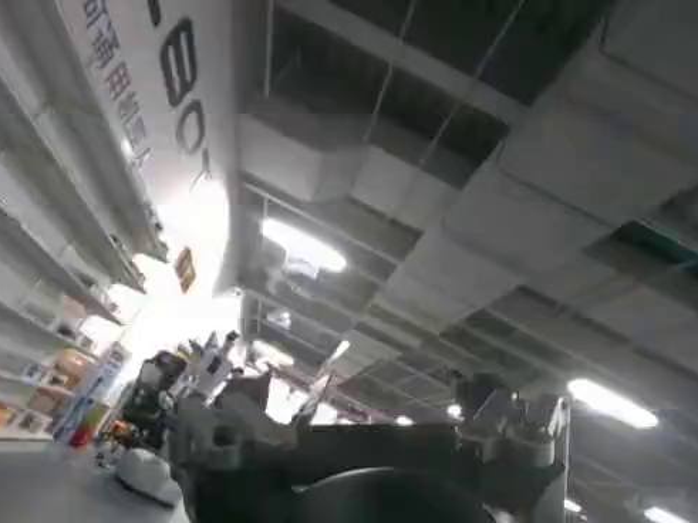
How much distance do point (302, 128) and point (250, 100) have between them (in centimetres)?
60.1

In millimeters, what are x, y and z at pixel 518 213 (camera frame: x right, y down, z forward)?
(1242, -349, 3430)

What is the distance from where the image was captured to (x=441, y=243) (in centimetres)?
431.6

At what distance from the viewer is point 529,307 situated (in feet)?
17.267

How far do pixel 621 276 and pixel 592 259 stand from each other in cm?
28.8

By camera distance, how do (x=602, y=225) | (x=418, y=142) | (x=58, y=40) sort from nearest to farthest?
(x=58, y=40) < (x=602, y=225) < (x=418, y=142)

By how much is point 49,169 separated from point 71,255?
1.014m

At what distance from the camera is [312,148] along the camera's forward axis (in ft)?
14.162

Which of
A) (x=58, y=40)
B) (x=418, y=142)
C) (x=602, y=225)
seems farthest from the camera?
(x=418, y=142)

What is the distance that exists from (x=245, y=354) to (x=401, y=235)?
5462 mm

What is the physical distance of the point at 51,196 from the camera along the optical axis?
2410mm

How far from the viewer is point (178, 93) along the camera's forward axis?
3.259m

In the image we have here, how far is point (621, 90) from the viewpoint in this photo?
7.467 ft

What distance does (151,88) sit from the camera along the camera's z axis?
289.1 cm

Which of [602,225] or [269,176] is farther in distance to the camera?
[269,176]

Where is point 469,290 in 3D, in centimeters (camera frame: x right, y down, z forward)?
(123.7, 29.9, 478.1)

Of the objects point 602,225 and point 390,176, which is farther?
point 390,176

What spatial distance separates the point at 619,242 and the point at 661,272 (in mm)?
416

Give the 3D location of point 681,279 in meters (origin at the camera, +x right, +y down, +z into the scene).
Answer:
(2.788, 0.149, 3.894)

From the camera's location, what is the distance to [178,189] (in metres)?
4.019

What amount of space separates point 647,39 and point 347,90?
2.710 metres

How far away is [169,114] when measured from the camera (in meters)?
3.286

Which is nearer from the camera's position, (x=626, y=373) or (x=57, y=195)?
(x=57, y=195)
